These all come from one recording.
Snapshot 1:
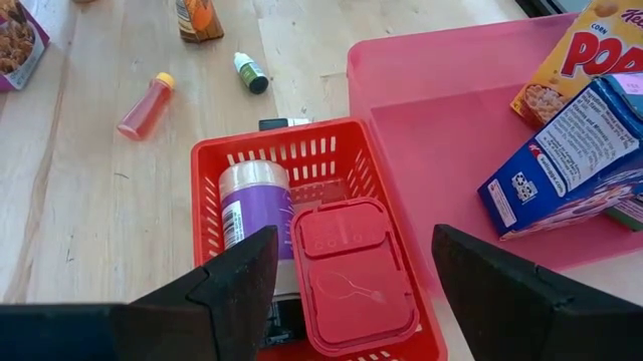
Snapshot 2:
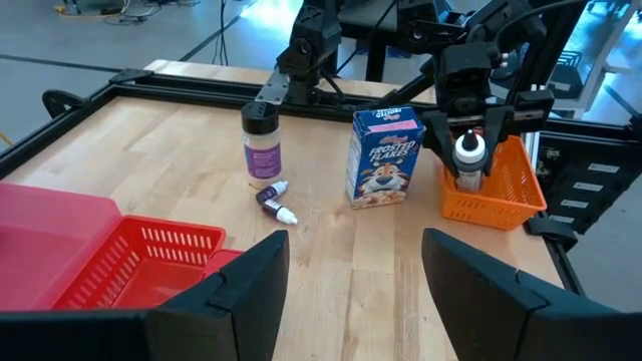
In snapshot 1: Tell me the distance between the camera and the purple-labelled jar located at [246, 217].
19.1 cm.

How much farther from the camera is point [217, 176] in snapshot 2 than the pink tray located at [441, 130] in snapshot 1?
17.9 cm.

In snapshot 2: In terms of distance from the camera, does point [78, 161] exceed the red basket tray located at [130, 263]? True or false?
True.

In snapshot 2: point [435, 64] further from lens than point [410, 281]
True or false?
True.

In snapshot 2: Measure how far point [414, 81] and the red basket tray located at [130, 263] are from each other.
47.1 cm.

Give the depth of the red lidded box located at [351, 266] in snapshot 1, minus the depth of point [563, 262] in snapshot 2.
-23.8 cm.

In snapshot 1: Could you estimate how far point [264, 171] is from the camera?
20.8 cm.

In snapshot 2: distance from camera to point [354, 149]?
38.9 cm.

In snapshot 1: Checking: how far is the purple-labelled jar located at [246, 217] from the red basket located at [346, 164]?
8.6 cm.

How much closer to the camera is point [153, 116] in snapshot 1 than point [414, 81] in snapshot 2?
25.2 cm.

